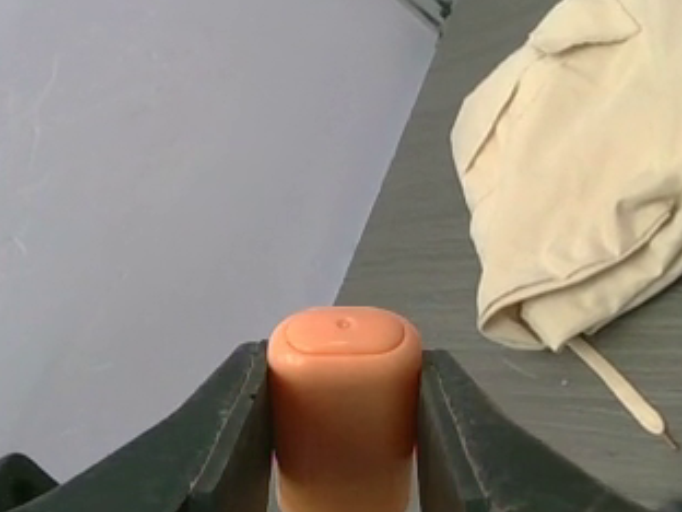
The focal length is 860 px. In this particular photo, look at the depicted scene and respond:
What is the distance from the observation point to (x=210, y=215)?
2.600 ft

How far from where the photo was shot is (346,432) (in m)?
0.13

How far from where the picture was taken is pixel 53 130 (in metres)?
0.72

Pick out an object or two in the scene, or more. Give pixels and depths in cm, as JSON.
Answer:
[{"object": "orange pen cap", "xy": [348, 412], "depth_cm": 13.2}, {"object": "tan stick", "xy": [624, 388], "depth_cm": 48.7}]

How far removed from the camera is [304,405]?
131 mm

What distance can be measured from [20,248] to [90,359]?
108 millimetres

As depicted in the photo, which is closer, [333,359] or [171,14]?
[333,359]

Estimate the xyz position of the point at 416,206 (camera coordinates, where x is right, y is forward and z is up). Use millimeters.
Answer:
(67, 759, 43)

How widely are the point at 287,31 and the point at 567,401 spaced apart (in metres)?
0.49

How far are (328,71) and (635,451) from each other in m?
0.53

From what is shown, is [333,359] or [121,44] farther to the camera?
[121,44]

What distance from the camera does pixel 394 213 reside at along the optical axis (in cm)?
77.9

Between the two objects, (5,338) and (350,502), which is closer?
(350,502)

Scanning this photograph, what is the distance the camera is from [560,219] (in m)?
0.53

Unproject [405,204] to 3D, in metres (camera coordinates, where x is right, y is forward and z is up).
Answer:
(0.058, 0.772, 0.046)

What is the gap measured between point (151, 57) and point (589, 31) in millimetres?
382

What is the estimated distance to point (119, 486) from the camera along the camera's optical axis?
0.277ft

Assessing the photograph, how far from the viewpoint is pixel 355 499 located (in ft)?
0.47
